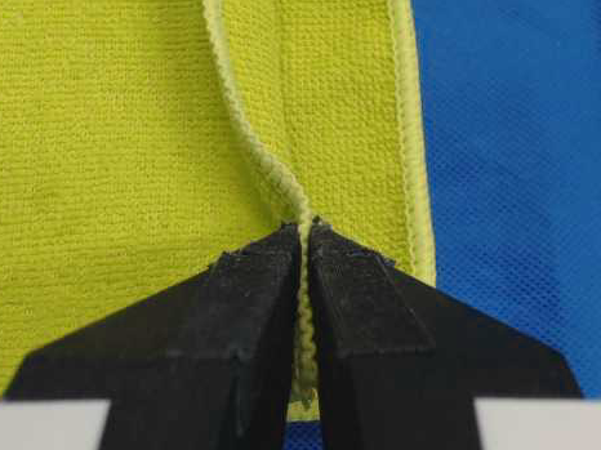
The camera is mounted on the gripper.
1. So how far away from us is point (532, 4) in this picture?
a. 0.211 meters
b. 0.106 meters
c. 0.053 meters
a
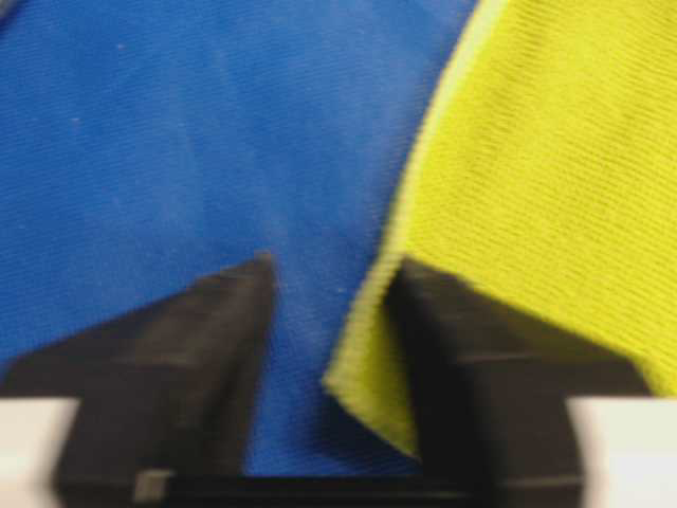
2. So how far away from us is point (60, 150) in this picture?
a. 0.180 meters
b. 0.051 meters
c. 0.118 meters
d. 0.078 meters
a
